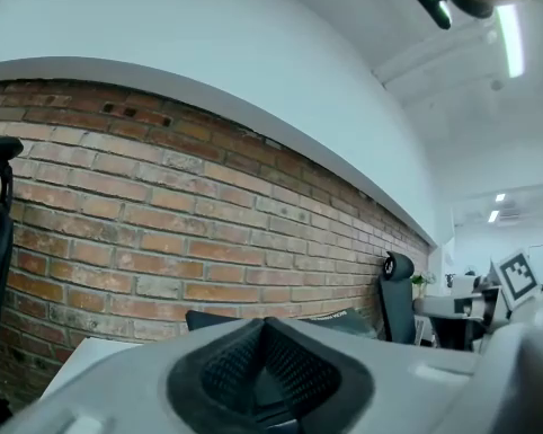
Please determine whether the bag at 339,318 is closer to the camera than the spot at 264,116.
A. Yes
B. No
A
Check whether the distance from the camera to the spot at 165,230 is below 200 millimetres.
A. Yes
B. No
B
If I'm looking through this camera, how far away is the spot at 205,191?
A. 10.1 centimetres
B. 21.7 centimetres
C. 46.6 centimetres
C
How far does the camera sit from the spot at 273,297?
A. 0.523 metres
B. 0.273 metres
A
